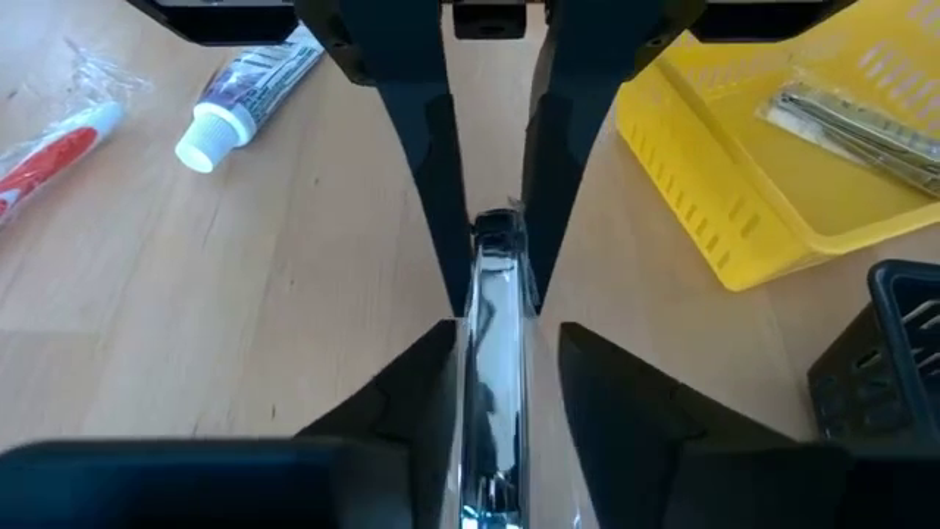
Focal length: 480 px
Q1. the 3d offset from hand to the black basket @ (876, 372) in hand frame
Reply in plain English.
A1. For the jaws to reach the black basket @ (876, 372), they need to travel 9.5 cm right, 1.3 cm down and 0.8 cm forward.

Q2. how far forward must the claw go to be level with the yellow basket @ (779, 206)
Reply in plain English.
A2. Looking down the gripper's axis, the fingertips are behind the yellow basket @ (779, 206) by 3.5 cm.

Q3. How far is the white tube @ (246, 93) from the fingertips, broken down into sideways, up-down and forward-back? Reply in plain English.
A3. The hand-frame displacement from the fingertips to the white tube @ (246, 93) is 10.4 cm left, 5.3 cm up and 11.5 cm forward.

Q4. Lateral offset, tool tip to the yellow basket @ (779, 206)? Reply in plain English.
A4. Relative to the jaws, the side-to-side position of the yellow basket @ (779, 206) is 7.8 cm right.

Q5. Looking at the wrist camera feed, what's the up/down separation between the yellow basket @ (779, 206) and the gripper's pointing line? Reply in plain English.
A5. Seen from the wrist camera, the yellow basket @ (779, 206) sits off the gripper axis vertically, at 2.4 cm up.

